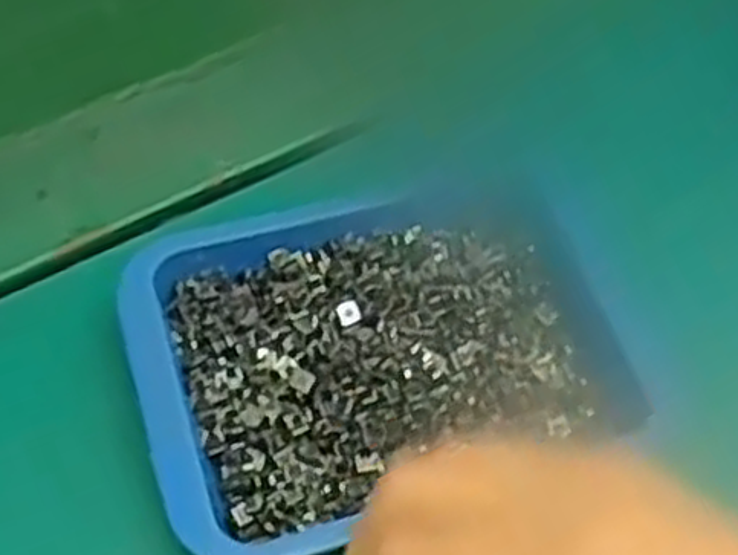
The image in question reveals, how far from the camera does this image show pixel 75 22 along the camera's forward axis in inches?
17.96

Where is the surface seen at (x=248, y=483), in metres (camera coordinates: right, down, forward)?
(-0.036, 0.061, 0.331)

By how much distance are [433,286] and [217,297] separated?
0.071 meters

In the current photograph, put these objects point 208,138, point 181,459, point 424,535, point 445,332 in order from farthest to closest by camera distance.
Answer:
1. point 208,138
2. point 445,332
3. point 181,459
4. point 424,535

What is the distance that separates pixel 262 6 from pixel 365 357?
0.189 meters

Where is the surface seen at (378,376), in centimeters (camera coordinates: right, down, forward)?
(0.3, 3.1, 34.7)

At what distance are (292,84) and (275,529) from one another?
18.7 centimetres

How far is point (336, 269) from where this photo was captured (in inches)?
14.71

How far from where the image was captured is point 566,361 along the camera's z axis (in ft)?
1.195

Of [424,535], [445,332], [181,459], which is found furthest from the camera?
[445,332]

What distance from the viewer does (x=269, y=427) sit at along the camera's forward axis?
34.0cm

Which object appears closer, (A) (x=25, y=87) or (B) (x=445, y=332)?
(B) (x=445, y=332)

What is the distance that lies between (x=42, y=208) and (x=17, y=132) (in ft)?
0.151

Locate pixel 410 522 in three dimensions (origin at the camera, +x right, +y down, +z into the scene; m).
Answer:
(0.009, 0.055, 0.249)

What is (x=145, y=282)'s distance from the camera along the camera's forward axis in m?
0.357

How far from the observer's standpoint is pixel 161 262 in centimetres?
36.3

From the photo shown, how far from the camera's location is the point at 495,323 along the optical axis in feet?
1.193

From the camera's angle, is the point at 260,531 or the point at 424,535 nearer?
the point at 424,535

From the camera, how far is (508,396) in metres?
0.350

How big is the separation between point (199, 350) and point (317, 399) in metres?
0.041

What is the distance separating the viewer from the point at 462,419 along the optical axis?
342 millimetres

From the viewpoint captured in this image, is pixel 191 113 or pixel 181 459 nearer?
pixel 181 459
